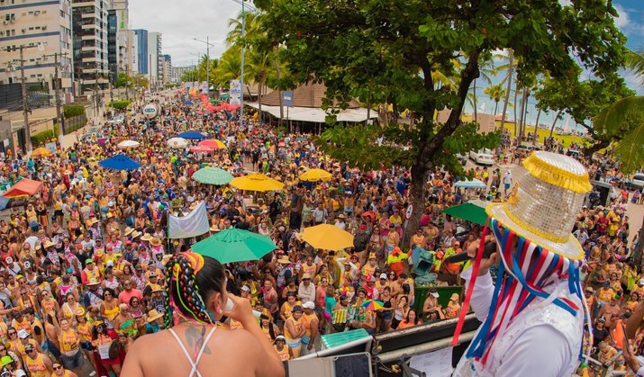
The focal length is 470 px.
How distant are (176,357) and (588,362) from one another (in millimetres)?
2402

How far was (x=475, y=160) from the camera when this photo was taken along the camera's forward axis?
3082 centimetres

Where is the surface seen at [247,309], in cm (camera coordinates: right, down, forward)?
(-33, 53, 205)

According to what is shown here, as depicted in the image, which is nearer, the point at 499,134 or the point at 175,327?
the point at 175,327

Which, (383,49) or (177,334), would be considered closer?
(177,334)

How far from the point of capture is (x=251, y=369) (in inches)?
73.9

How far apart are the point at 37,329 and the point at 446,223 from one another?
420 inches

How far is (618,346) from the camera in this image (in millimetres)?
6458

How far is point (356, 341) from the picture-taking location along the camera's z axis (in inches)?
102

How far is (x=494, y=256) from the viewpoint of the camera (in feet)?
7.01

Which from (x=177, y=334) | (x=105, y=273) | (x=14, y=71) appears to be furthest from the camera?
(x=14, y=71)

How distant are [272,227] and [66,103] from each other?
144 feet

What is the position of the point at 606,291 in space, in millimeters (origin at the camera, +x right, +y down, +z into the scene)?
(5714, 2071, 9623)

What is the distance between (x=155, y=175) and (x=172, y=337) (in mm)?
18951

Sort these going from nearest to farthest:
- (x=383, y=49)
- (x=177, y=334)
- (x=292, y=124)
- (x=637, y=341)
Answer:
(x=177, y=334) → (x=637, y=341) → (x=383, y=49) → (x=292, y=124)

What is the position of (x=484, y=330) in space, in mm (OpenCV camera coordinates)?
(696, 614, 2039)

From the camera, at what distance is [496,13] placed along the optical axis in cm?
986

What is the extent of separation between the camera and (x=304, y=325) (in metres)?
7.35

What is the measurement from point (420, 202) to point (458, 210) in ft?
4.97

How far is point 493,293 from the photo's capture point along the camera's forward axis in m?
2.16

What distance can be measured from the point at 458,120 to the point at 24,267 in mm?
10518

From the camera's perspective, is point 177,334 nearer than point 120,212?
Yes

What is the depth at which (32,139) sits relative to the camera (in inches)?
1441
